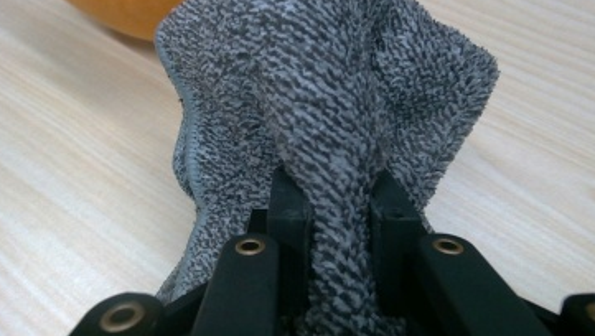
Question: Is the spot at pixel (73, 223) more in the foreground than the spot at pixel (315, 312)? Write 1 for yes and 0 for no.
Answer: 0

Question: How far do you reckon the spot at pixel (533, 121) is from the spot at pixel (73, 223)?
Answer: approx. 24.2 cm

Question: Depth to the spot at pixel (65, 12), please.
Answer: approx. 22.3 cm

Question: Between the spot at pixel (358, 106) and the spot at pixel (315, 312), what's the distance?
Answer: approx. 4.7 cm

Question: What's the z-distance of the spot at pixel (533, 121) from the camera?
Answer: approx. 19.5 cm

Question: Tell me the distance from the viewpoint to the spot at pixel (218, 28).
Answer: approx. 9.3 cm

